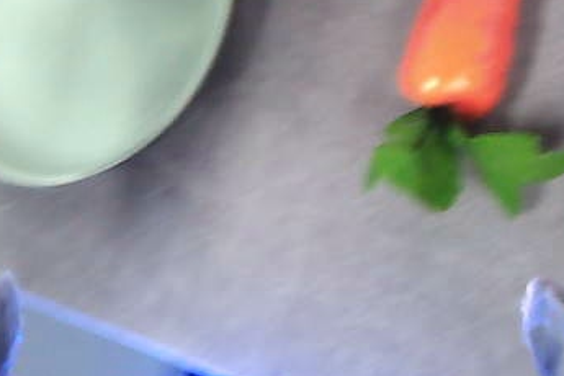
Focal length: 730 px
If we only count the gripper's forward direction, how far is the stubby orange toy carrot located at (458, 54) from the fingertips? Approx. 16.5 cm.
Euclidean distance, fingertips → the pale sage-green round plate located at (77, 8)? Approx. 32.1 cm.
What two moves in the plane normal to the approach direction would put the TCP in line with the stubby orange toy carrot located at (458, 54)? Right by 7.0 cm / up by 0.7 cm.
